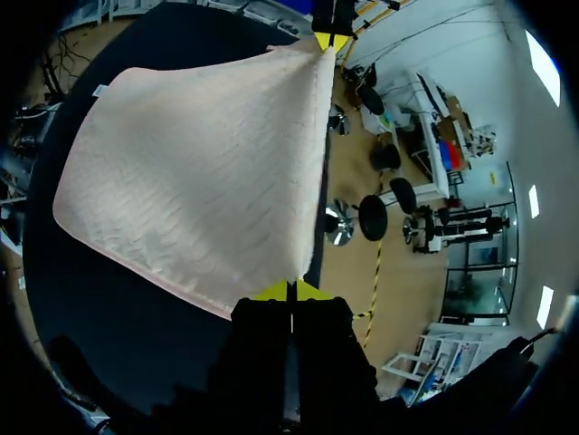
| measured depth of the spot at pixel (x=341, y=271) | 141 cm |
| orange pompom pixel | no orange pompom in view |
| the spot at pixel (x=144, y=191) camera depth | 18 cm |
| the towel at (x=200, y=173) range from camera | 20 cm |
